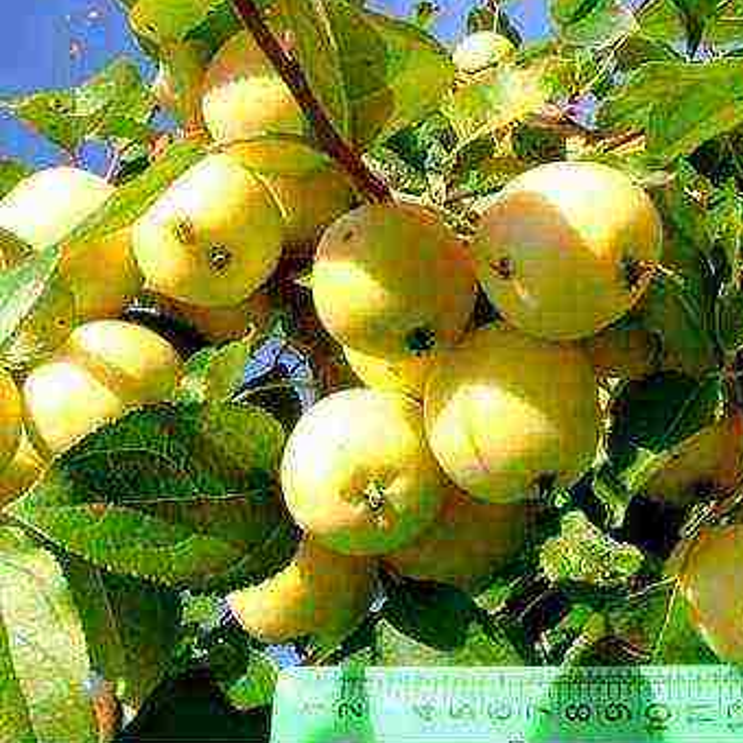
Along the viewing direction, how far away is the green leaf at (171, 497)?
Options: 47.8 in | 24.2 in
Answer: 24.2 in
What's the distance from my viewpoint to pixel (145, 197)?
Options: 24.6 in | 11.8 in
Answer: 24.6 in
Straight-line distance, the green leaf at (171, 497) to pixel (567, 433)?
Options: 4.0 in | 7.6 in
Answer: 4.0 in
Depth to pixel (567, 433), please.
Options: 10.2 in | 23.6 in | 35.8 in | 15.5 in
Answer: 23.6 in
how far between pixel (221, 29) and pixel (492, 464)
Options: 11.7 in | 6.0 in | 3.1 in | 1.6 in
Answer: 6.0 in
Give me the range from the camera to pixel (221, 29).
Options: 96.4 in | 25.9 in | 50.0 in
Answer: 25.9 in
